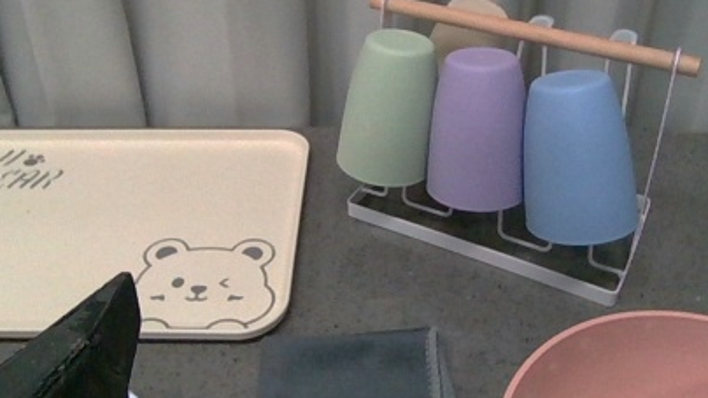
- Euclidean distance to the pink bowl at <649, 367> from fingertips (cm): 33
